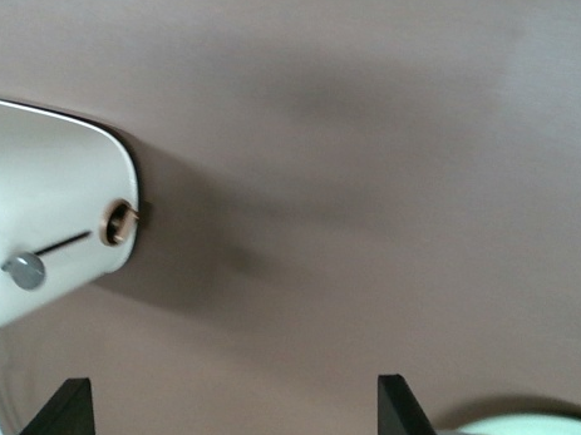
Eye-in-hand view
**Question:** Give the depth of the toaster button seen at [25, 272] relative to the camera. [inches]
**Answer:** It's 11.3 in away.

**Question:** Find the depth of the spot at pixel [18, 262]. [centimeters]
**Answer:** Looks like 28.9 cm.

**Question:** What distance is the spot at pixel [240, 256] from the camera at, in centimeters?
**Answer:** Estimated at 40.6 cm.

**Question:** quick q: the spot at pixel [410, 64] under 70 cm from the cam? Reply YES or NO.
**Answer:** YES

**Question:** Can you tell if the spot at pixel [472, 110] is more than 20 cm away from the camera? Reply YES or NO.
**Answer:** YES

